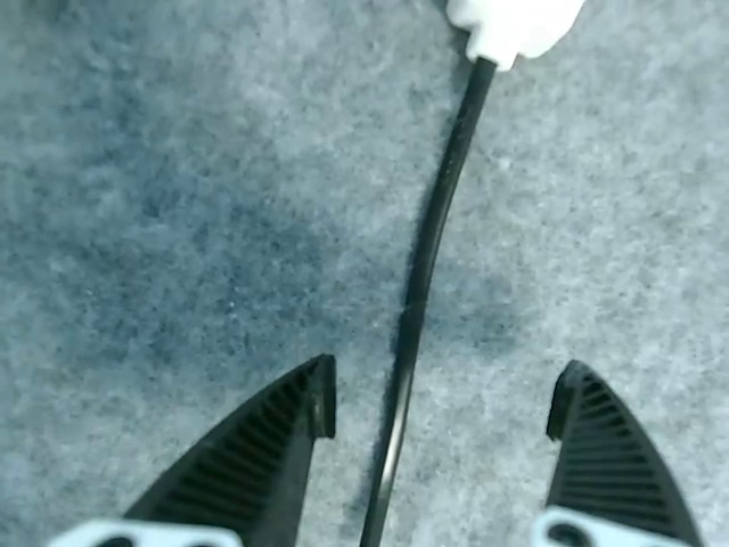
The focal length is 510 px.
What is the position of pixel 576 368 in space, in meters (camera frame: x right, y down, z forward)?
(0.044, 0.021, 0.115)

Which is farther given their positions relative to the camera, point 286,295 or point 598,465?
point 286,295

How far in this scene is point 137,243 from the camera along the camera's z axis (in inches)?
4.91

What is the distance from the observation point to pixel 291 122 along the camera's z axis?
127 mm

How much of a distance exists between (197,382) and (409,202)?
6.9 cm

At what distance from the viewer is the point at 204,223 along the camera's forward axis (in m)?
0.126

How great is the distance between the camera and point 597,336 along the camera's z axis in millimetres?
137

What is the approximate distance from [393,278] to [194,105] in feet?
0.211

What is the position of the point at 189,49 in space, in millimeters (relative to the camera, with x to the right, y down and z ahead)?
(-45, -54, 124)

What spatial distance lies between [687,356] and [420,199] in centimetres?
8.4

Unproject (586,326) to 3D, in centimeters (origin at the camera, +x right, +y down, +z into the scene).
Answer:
(5.5, 1.4, 13.6)

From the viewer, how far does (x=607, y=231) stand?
136 mm

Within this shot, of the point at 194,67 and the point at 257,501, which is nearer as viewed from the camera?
the point at 257,501

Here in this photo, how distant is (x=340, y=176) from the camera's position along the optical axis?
0.128 m

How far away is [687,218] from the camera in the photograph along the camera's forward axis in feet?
0.452

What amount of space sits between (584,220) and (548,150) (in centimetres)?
2.1

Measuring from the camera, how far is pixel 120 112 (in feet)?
0.403

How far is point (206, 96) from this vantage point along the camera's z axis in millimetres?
125

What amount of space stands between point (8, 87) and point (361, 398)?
0.113 metres

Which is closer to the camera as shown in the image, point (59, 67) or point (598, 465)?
point (598, 465)

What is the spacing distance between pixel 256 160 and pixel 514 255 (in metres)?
0.070
